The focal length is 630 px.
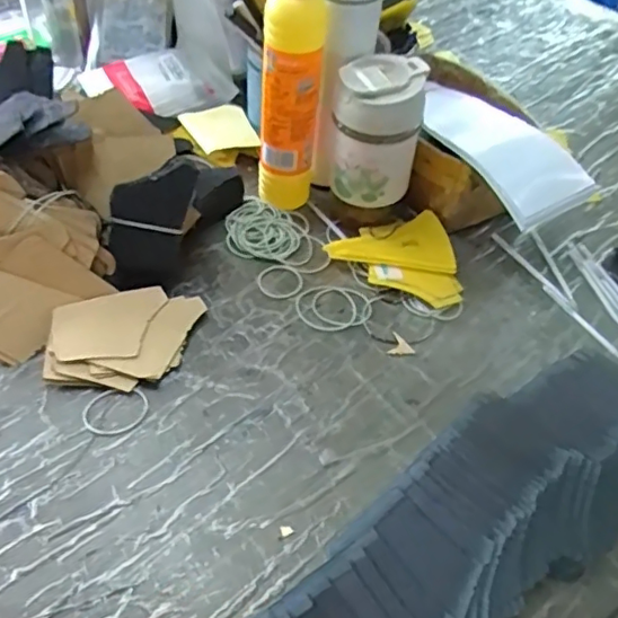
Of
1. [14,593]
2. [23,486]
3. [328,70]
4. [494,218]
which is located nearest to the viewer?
[14,593]

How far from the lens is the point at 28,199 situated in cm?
51.1

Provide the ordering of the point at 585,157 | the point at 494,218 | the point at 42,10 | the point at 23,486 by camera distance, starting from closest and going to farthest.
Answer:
1. the point at 23,486
2. the point at 494,218
3. the point at 585,157
4. the point at 42,10

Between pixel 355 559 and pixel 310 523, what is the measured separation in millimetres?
42

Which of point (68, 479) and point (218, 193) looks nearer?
point (68, 479)

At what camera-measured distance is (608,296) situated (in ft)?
2.003

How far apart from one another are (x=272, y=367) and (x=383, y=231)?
0.630 ft

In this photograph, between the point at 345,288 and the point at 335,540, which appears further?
the point at 345,288

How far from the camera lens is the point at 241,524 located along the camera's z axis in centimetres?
43.4

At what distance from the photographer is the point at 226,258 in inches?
23.94

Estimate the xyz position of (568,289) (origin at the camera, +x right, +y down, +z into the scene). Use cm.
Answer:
(25.3, -1.9, 61.3)

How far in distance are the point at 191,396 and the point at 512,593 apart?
0.884 ft

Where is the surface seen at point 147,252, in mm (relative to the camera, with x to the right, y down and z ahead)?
(-143, -50, 556)

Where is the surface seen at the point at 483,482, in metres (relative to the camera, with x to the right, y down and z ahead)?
(0.119, 0.118, 0.429)

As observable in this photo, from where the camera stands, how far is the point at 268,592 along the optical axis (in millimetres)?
405

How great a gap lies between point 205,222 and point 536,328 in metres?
0.330

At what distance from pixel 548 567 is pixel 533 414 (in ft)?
0.332

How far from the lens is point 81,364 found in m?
0.497

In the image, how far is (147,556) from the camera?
0.414m

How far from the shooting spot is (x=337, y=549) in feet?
1.379

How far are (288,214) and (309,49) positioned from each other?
168 millimetres

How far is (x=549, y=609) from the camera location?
411mm
